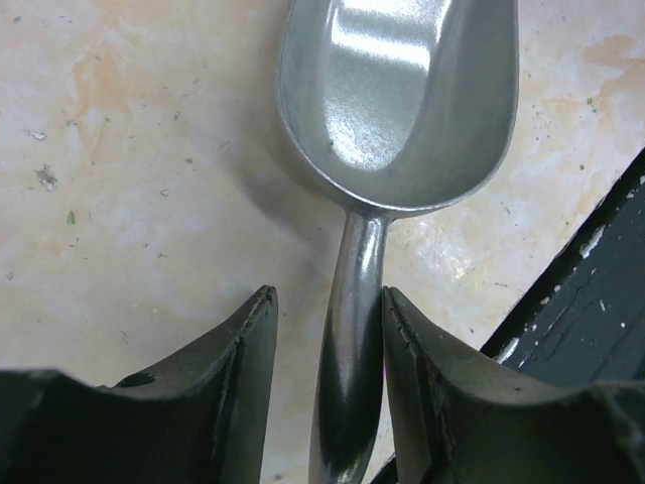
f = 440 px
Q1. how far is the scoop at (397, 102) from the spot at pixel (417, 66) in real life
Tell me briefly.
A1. Best guess: 0.7 inches.

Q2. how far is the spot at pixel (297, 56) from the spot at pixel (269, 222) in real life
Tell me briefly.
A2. Best guess: 2.3 inches.

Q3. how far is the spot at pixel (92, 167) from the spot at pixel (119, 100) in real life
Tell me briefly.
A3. Best guess: 1.0 inches.

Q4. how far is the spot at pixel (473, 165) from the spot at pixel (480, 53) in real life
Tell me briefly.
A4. Best guess: 1.9 inches.

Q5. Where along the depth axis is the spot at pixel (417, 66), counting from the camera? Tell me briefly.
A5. Looks like 6.6 inches.

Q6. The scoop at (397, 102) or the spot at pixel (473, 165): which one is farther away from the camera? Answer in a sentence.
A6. The scoop at (397, 102) is deeper.

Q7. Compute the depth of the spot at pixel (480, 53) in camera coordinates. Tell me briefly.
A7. About 6.3 inches from the camera.

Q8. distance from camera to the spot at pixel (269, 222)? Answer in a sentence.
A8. That's 6.5 inches.

